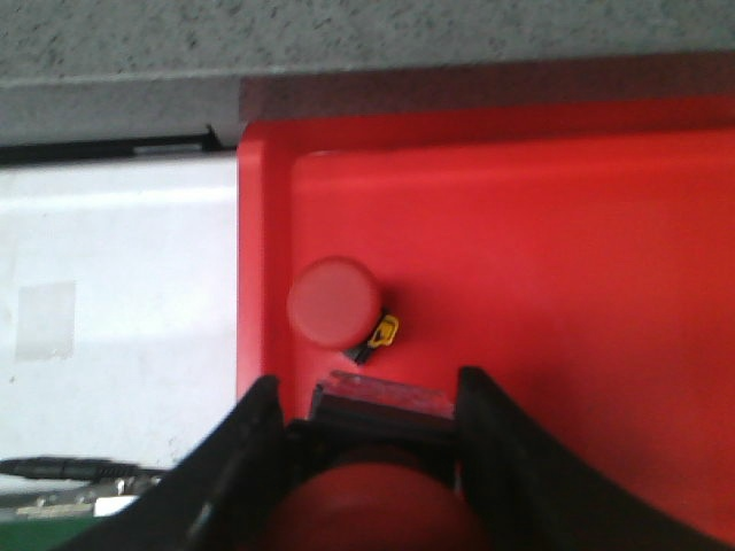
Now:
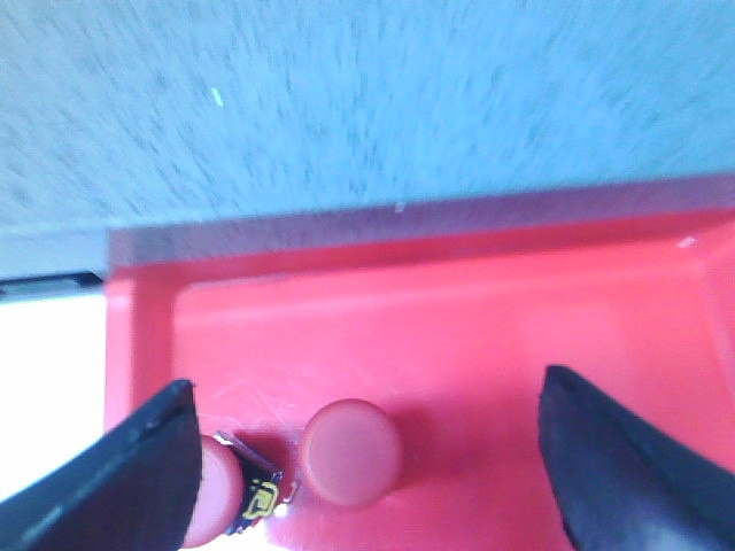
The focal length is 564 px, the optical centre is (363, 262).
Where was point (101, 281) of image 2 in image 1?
[221, 147]
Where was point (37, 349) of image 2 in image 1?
[172, 203]
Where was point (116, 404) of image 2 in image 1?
[252, 247]
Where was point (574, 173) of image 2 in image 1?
[707, 39]
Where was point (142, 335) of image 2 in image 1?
[272, 191]
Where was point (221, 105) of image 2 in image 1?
out of view
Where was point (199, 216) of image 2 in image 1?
[349, 65]
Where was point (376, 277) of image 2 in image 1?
[481, 154]
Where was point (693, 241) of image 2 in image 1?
out of view
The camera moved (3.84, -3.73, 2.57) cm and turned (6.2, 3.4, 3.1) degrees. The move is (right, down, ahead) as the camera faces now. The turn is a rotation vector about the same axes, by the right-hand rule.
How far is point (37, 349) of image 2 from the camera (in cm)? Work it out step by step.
In image 1: (172, 203)
Lens distortion: small
Without the rotation = (172, 203) rotated by (-6.2, -3.4, -3.1) degrees = (134, 275)
Parallax in x = 134 - 37 = 97 px
Pixels from centre = 134 - 363 = -229 px
Depth = (focal length · move right - pixels from centre · move ahead) / parallax = (564 · 3.84 - (-229) · 2.57) / 97 = (2165.76 - (-588.53)) / 97 = 2754.29 / 97 = 28.4 cm
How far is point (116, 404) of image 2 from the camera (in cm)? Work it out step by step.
In image 1: (252, 247)
Lens distortion: small
Without the rotation = (252, 247) rotated by (-6.2, -3.4, -3.1) degrees = (217, 315)
Parallax in x = 217 - 116 = 101 px
Pixels from centre = 217 - 363 = -146 px
Depth = (focal length · move right - pixels from centre · move ahead) / parallax = (564 · 3.84 - (-146) · 2.57) / 101 = (2165.76 - (-375.22)) / 101 = 2540.98 / 101 = 25.2 cm
